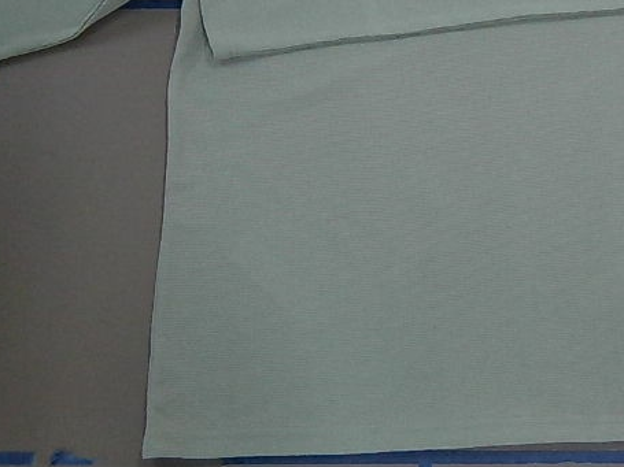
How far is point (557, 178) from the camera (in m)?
0.839
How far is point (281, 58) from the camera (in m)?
0.875
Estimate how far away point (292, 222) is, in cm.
82.2
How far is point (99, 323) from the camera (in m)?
0.791
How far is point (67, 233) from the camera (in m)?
0.820
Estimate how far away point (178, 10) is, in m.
0.890
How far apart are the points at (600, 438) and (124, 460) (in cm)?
37.6
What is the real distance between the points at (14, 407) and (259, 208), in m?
0.247
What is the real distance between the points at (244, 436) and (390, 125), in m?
0.285
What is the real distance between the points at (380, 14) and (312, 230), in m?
0.213
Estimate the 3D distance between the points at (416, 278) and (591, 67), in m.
0.251
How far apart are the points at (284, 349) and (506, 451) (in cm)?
19.7
